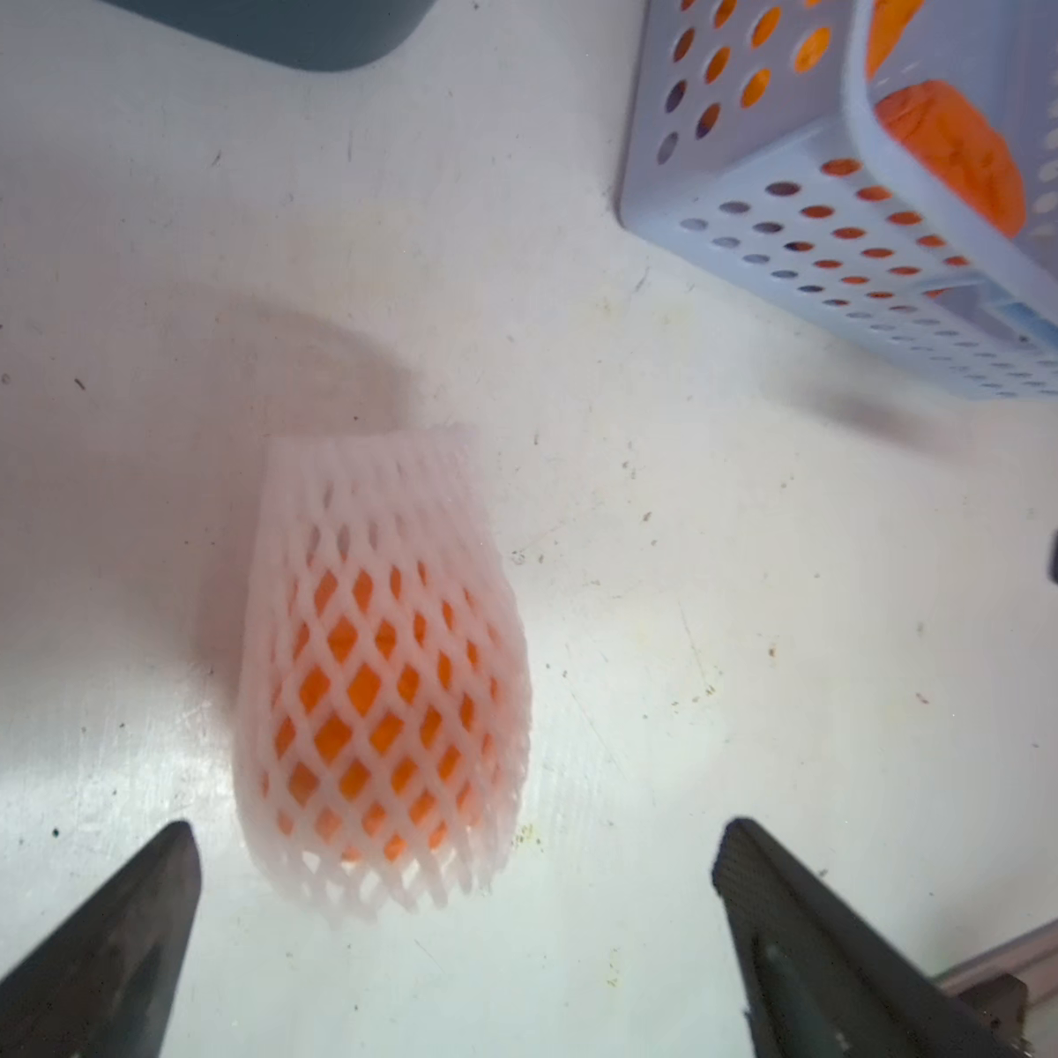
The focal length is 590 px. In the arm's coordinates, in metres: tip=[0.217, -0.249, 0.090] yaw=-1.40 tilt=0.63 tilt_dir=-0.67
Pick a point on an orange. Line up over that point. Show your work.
Orange: at (361, 733)
Going straight down, the gripper lands at: (411, 800)
Gap right in the image ~ -0.009 m
Gap up in the image ~ 0.013 m
Image right, in the arm's axes = (cos(yaw), sin(yaw)) = (cos(-1.40), sin(-1.40)) = (0.170, -0.985)
Image up, in the arm's axes = (-sin(yaw), cos(yaw)) = (0.985, 0.170)
Move = gap right * image right + gap up * image up = -0.009 * (0.170, -0.985) + 0.013 * (0.985, 0.170) = (0.011, 0.011) m
Target = tip + move = (0.217, -0.249) + (0.011, 0.011) = (0.228, -0.238) m
Distance to move = sqrt(0.011**2 + 0.011**2) = 0.016 m
Lined up before the move (within 0.02 m)? 0.016 < 0.02, so yes
